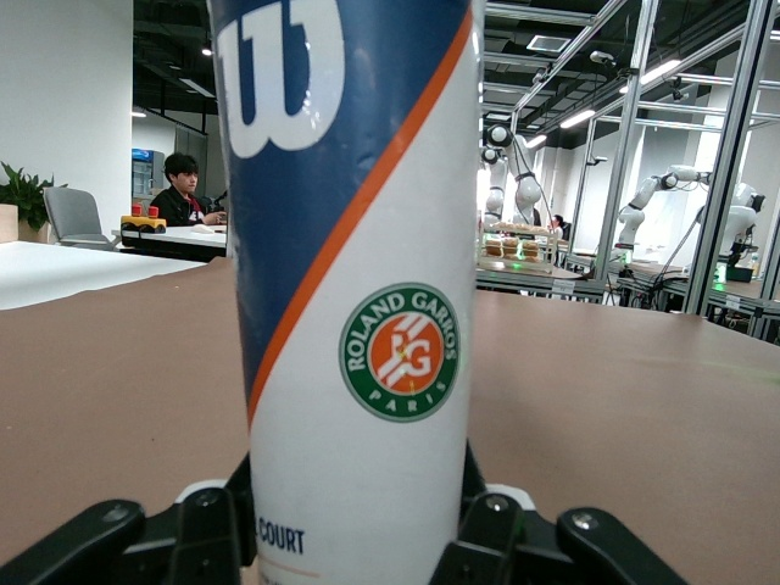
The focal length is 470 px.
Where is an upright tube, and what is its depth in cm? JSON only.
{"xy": [354, 280], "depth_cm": 10.2}
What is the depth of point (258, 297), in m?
0.109
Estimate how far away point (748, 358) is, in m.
0.761
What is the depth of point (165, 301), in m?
0.704
